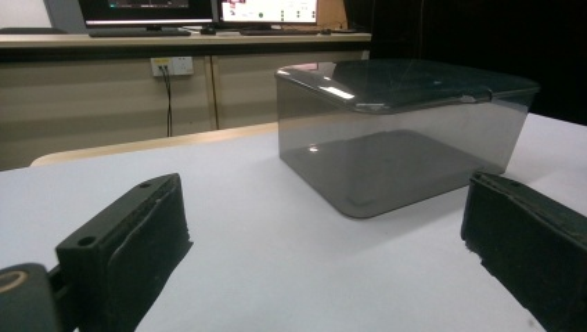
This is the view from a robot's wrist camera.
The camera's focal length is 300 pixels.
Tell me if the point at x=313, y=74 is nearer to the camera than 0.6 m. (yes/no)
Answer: Yes.
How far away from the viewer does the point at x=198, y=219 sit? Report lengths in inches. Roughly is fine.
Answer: 10 in.
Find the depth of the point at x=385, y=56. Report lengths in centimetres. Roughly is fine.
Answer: 142 cm.
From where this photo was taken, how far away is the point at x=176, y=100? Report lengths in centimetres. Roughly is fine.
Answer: 138 cm.
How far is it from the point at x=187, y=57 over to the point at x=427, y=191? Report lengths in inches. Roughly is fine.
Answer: 51 in.
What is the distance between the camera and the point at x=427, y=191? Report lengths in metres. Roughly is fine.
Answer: 0.28 m.
